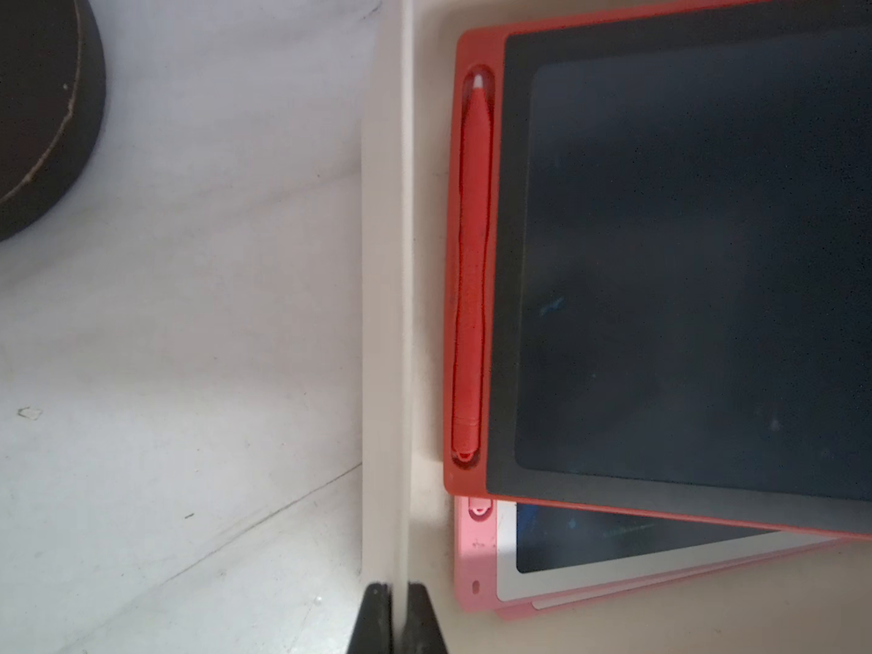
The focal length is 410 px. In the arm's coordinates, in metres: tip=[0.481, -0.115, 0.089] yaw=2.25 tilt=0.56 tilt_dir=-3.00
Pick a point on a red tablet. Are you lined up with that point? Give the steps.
Red tablet: pixel (703, 286)
Where the gripper would land: (334, 508)
Gap right in the image: about 0.090 m
Gap up in the image: about 0.071 m
Image right, in the arm's axes = (cos(yaw), sin(yaw)) = (cos(2.25), sin(2.25)) = (-0.628, 0.778)
Image up, in the arm's axes = (-sin(yaw), cos(yaw)) = (-0.778, -0.628)
Move = gap right * image right + gap up * image up = 0.090 * (-0.628, 0.778) + 0.071 * (-0.778, -0.628) = (-0.112, 0.025) m
Target = tip + move = (0.481, -0.115) + (-0.112, 0.025) = (0.369, -0.090) m
Distance to move = sqrt((-0.112)^2 + 0.025^2) = 0.115 m
Lined up (within 0.02 m)? 0.115 >= 0.02, so no
